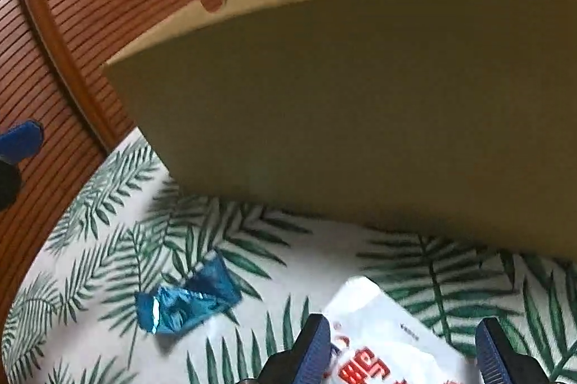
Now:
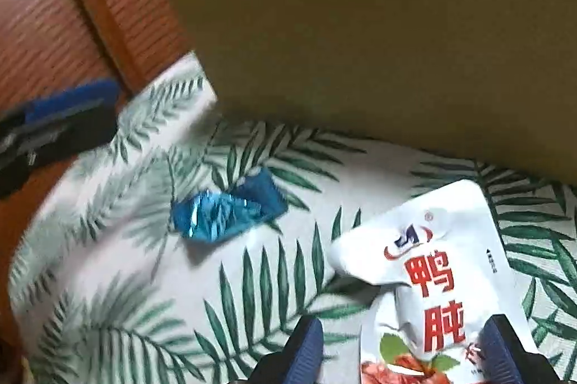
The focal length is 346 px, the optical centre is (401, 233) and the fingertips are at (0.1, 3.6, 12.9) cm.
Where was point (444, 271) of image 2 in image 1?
[374, 363]
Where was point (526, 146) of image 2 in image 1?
[474, 218]
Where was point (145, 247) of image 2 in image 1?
[119, 333]
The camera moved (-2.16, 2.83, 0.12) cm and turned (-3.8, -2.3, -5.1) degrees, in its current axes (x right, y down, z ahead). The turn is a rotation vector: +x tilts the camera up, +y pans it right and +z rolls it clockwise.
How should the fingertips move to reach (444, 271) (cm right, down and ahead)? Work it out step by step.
Match in image 1: (374, 363)
Lens distortion: too large to triangulate
Estimated depth ~ 12.5 cm
Right of the camera = (x - centre x) * depth / focal length = (444 - 401) * 12.5 / 346 = 1.6 cm
Down from the camera = (y - centre y) * depth / focal length = (271 - 233) * 12.5 / 346 = 1.4 cm
From the fingertips = (right, down, depth) - fingertips = (1.6, 1.4, 12.5) - (0.1, 3.6, 12.9) = (1.5, -2.2, -0.4) cm
Between the fingers? no
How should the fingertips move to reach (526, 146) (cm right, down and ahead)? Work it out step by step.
Match in image 1: (474, 218)
Lens distortion: too large to triangulate
Estimated depth ~ 15.1 cm
Right of the camera ~ 5.8 cm
Down from the camera ~ -4.1 cm
From the fingertips = (right, down, depth) - fingertips = (5.8, -4.1, 15.1) - (0.1, 3.6, 12.9) = (5.7, -7.7, 2.2) cm
Between the fingers? no
